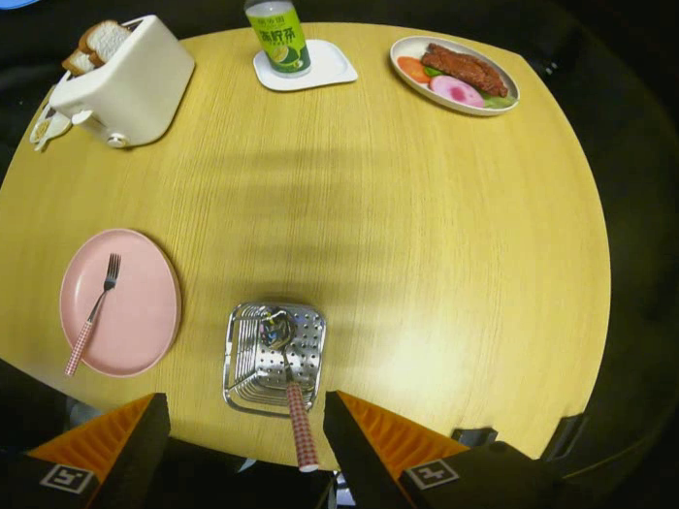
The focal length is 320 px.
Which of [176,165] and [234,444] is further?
[176,165]

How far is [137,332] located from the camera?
31.9 cm

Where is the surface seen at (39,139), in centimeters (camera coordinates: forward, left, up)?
(40.0, 59.1, 31.3)

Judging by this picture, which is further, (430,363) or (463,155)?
(463,155)

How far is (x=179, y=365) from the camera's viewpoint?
0.314m

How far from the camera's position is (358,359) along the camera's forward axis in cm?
31.4

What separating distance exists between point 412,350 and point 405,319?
0.125 ft

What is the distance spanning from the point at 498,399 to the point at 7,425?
152.7 centimetres

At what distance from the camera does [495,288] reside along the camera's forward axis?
1.080 feet

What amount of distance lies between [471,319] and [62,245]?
57.7 centimetres

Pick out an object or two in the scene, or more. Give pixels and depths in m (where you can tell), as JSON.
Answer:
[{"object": "fork", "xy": [88, 325], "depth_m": 0.305}, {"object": "pink plate", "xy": [144, 316], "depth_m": 0.324}, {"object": "bottle", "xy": [277, 27]}, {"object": "shiny wire cutlery holder", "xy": [245, 370]}, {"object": "white toaster", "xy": [129, 84], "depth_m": 0.276}, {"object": "spoon", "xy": [289, 375]}]

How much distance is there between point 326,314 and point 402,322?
3.18 inches

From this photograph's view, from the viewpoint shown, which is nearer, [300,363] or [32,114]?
[300,363]

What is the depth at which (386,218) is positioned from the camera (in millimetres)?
351

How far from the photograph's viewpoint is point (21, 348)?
1.019ft

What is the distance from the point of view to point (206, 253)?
1.136 ft

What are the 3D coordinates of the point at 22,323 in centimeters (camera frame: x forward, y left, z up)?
(32.2, 52.0, -12.6)

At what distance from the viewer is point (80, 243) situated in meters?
0.353
